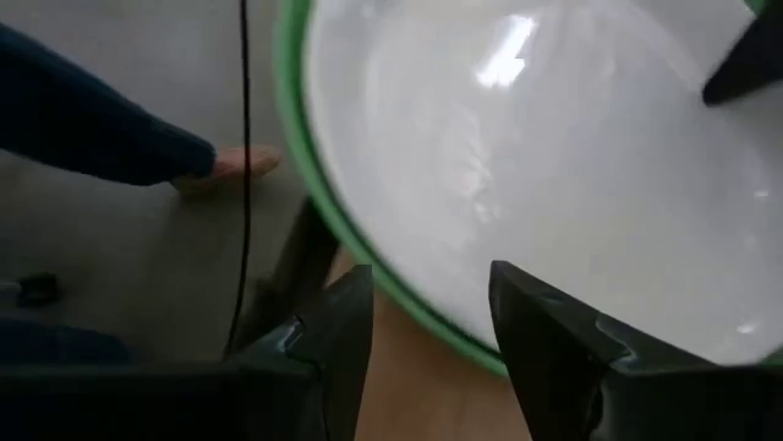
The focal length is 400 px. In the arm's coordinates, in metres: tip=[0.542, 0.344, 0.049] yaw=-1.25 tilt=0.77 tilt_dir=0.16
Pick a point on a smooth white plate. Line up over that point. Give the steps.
Smooth white plate: at (526, 146)
Spot straight below the gripper: (397, 317)
Offset right in the image ≈ 0.058 m
Offset up in the image ≈ 0.076 m
Image right, in the arm's axes = (cos(yaw), sin(yaw)) = (cos(-1.25), sin(-1.25)) = (0.315, -0.949)
Image up, in the arm's axes = (-sin(yaw), cos(yaw)) = (0.949, 0.315)
Move = offset right × image right + offset up × image up = 0.058 × (0.315, -0.949) + 0.076 × (0.949, 0.315) = (0.090, -0.031) m
New position = tip + move = (0.542, 0.344) + (0.090, -0.031) = (0.632, 0.313) m
Distance to move = √(0.090² + (-0.031)²) = 0.095 m
Lined up already (within 0.02 m)? 0.095 ≥ 0.02, so no
